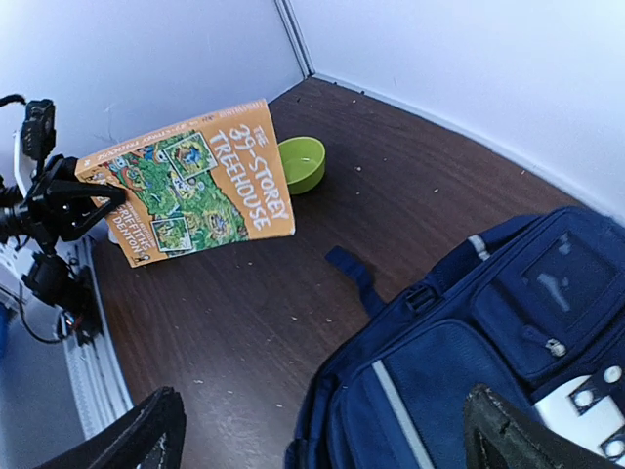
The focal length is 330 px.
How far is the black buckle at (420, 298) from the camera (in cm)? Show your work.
Actual span ≈ 3.3 cm
Opposite edges: (410, 309), (431, 288)
Span in pixels = sqrt((431 - 410)^2 + (309 - 288)^2) = 30 px
Depth = focal length * actual span / span in pixels = 330 * 3.3 / 30 = 36.3 cm
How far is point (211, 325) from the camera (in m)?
0.455
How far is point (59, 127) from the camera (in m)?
0.525
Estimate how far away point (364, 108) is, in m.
0.653
